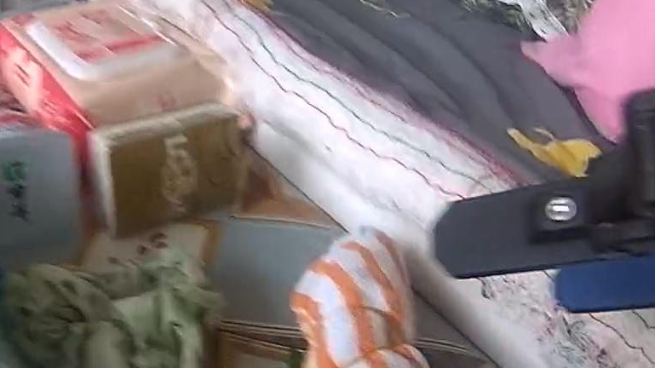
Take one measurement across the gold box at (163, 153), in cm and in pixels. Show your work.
Real size ≈ 5.6 cm
Edge pixels: (155, 116), (179, 222)
Apparent size = √((179 - 155)² + (222 - 116)²) = 109 px
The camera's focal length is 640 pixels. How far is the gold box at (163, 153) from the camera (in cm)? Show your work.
Distance from the camera = focal length × real size / apparent size = 640 × 5.6 / 109 = 32.9 cm
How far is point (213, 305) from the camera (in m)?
0.250
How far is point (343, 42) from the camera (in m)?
0.403
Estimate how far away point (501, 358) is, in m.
0.267
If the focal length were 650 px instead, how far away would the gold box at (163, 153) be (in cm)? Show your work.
Distance from the camera = focal length × real size / apparent size = 650 × 5.6 / 109 = 33.4 cm
